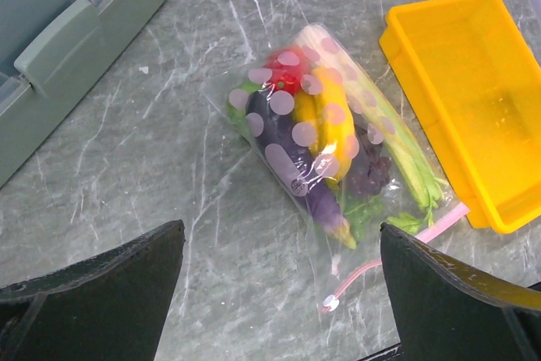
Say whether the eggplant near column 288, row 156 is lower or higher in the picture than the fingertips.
In the picture, the eggplant near column 288, row 156 appears higher than the fingertips.
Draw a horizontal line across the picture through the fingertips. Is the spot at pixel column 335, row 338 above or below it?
In the picture, the spot at pixel column 335, row 338 is below the fingertips.
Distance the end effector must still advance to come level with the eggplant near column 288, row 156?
Moving straight along its axis, the tool tip reaches the level of the eggplant near column 288, row 156 after 16.9 centimetres.
